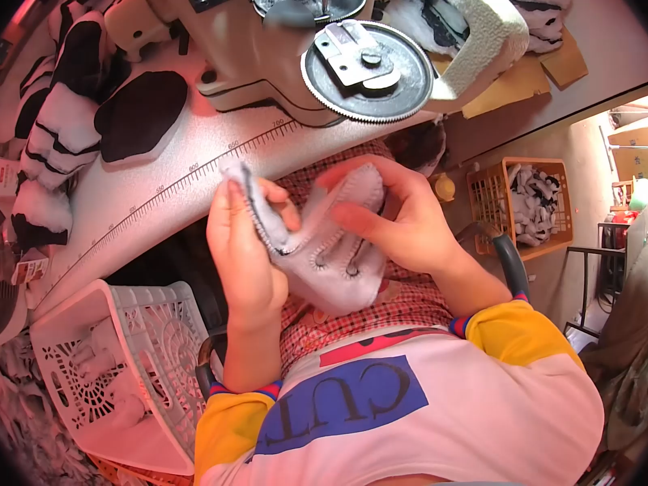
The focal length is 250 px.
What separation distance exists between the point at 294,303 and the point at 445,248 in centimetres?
28.1

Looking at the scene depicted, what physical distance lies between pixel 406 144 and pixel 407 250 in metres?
0.754

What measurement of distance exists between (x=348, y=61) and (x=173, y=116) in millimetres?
221

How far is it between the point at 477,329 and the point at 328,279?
0.199 metres

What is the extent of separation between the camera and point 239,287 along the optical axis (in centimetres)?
17.8

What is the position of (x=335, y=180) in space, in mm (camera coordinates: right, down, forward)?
(8, -47, 182)

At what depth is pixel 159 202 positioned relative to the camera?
9.15 inches

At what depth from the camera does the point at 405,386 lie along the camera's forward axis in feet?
0.597

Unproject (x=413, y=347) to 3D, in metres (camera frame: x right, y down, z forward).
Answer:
(0.095, 0.112, 0.236)

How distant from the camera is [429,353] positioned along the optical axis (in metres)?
0.222

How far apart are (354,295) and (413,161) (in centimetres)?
78.3

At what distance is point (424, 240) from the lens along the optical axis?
174mm

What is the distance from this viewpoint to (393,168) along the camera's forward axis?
17.2 centimetres

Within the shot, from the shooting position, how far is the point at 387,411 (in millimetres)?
177

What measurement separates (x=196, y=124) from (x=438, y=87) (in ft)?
0.795

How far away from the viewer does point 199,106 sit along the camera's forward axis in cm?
22.2

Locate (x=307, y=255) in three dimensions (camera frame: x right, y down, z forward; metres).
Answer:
(-0.013, 0.010, 0.198)

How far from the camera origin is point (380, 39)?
0.087 metres
